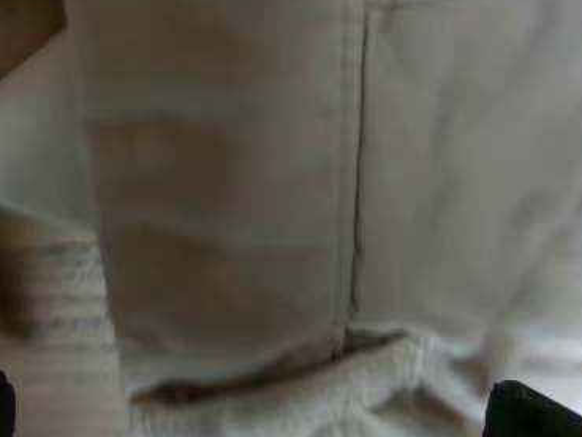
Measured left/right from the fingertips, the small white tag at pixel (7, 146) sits 3.8 cm left.
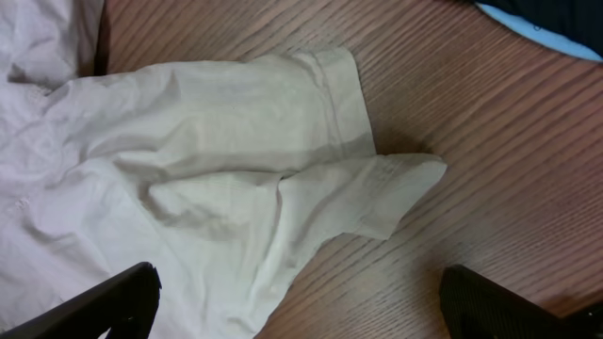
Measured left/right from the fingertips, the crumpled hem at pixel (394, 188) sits 8.2 cm right.
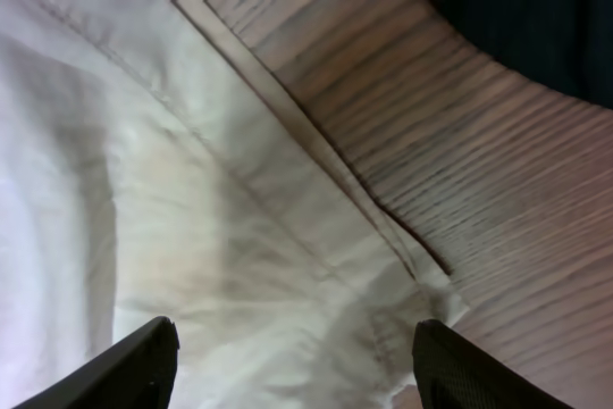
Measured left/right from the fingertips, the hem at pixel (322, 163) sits 1.2 cm right.
